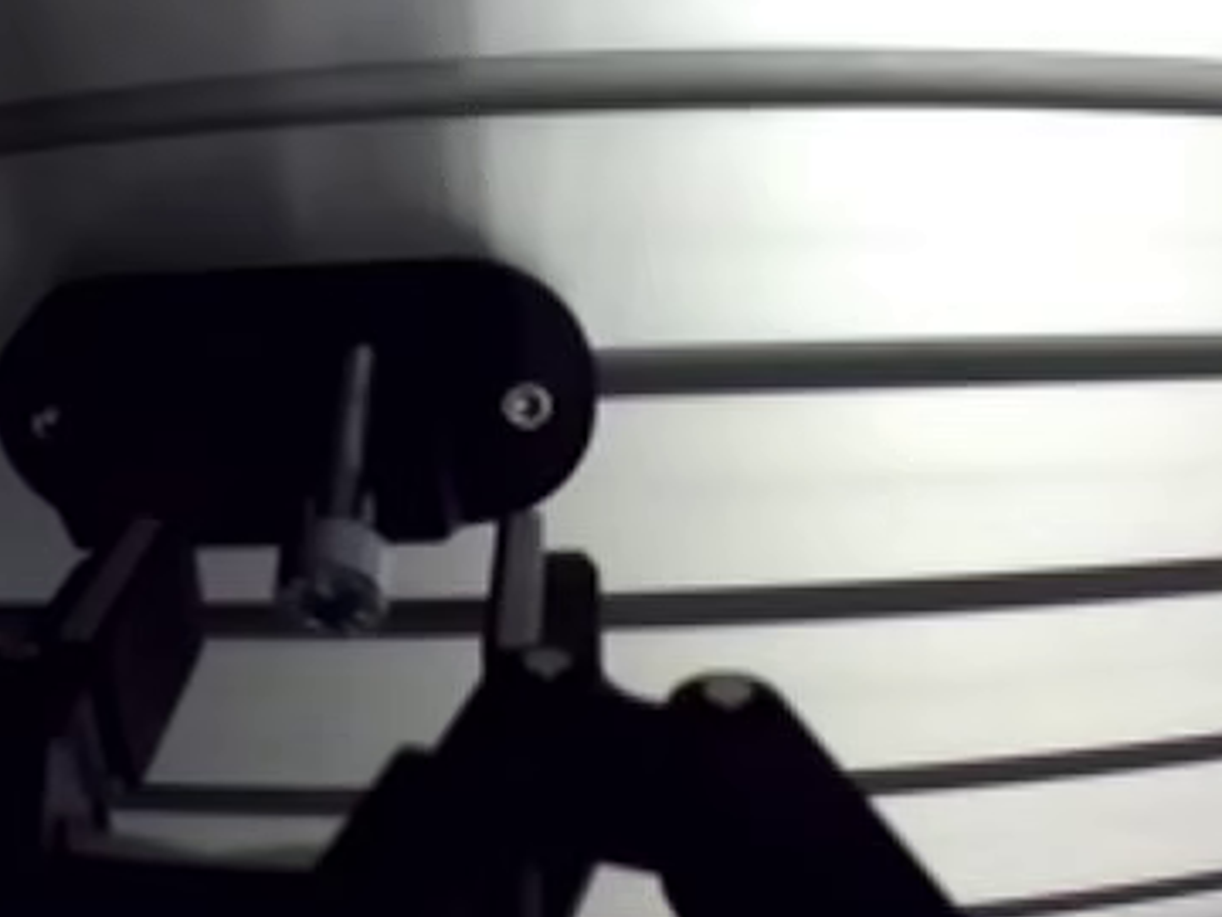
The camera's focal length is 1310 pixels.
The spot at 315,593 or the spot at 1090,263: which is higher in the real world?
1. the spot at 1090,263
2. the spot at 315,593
2. the spot at 315,593
